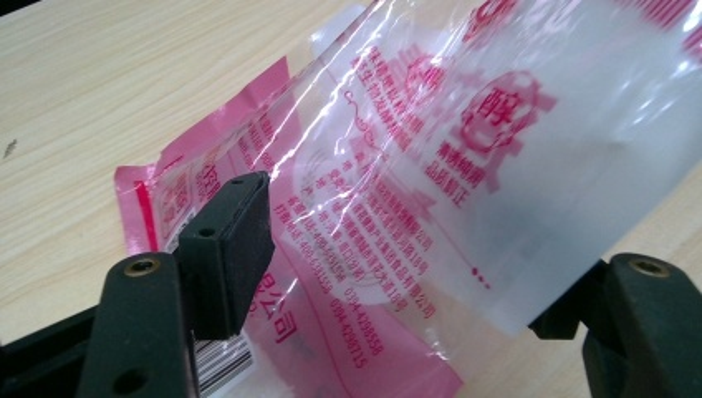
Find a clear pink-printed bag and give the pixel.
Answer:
(431,181)

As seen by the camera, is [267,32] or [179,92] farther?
[267,32]

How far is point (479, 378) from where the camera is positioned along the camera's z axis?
4.77 inches

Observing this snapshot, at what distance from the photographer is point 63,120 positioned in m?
0.234

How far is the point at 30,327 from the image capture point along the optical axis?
0.154m

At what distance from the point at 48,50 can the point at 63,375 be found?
0.339m

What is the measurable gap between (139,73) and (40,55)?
108 millimetres

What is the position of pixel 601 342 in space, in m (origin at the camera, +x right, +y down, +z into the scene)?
(0.043, 0.025, 0.061)

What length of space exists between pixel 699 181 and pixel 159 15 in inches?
14.62

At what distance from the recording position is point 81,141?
219mm

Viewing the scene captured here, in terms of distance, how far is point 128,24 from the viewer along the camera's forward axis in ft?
0.980

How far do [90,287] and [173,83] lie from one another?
0.142 meters

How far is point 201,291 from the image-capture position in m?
0.072

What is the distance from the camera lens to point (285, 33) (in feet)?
0.843

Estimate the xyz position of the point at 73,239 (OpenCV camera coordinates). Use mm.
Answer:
(-138, 20, 178)

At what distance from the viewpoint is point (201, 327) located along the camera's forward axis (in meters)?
0.073

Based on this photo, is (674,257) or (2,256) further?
(2,256)
